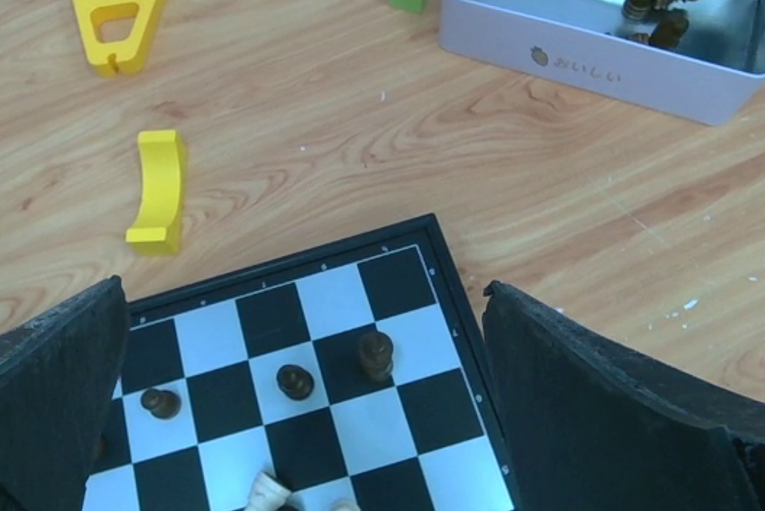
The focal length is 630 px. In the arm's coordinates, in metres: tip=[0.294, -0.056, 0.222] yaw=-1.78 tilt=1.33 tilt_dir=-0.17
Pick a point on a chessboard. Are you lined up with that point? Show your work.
Chessboard: pixel (391, 443)
Spot straight below the gripper: (359, 410)
Error right in the image ≈ 0.015 m
Error up in the image ≈ -0.016 m
Image right, in the arm's axes = (cos(yaw), sin(yaw)) = (cos(-1.78), sin(-1.78)) = (-0.208, -0.978)
Image up, in the arm's axes = (-sin(yaw), cos(yaw)) = (0.978, -0.208)
Move = error right × image right + error up × image up = 0.015 × (-0.208, -0.978) + (-0.016) × (0.978, -0.208) = (-0.019, -0.011) m
Goal = tip + move = (0.294, -0.056) + (-0.019, -0.011) = (0.275, -0.067) m
Distance to move = √((-0.019)² + (-0.011)²) = 0.022 m
Lined up (within 0.02 m)? 0.022 ≥ 0.02, so no
